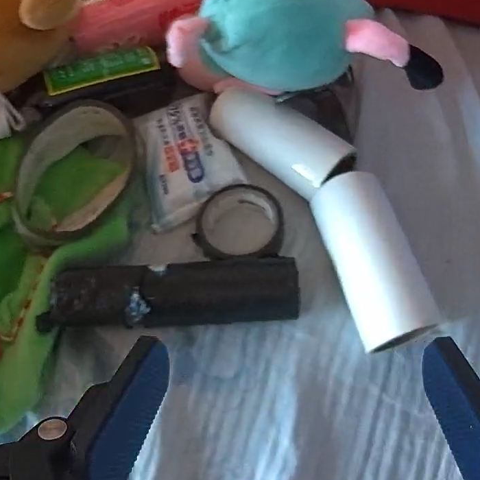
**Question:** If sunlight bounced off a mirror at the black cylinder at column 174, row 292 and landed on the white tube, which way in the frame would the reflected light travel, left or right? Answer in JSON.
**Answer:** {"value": "right"}

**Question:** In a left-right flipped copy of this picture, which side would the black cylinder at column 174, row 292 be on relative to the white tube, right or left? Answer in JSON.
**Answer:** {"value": "right"}

